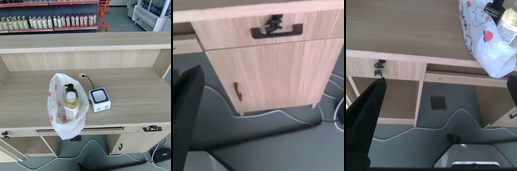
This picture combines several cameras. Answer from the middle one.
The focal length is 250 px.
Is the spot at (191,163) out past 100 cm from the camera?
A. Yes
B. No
B. No
